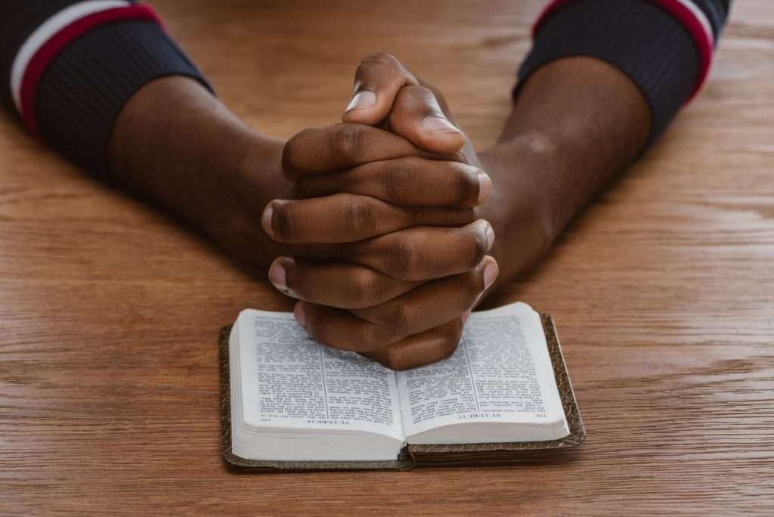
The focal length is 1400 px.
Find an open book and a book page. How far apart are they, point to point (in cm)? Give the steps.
Open book: at (388, 401), depth ~ 60.0 cm
Book page: at (485, 376), depth ~ 61.1 cm
Difference in the image plane ~ 4.3 cm
Depth difference = 61.1 - 60.0 = 1.1 cm
Straight-line distance = sqrt(difference in the image plane**2 + depth difference**2) = sqrt(4.3**2 + 1.1**2) = 4.4 cm
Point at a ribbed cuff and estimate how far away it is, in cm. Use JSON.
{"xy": [103, 86], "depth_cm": 75.5}
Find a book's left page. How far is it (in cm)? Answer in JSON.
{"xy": [305, 388], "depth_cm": 59.9}
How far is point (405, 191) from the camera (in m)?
0.609
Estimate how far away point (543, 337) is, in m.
0.637
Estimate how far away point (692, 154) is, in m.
0.801
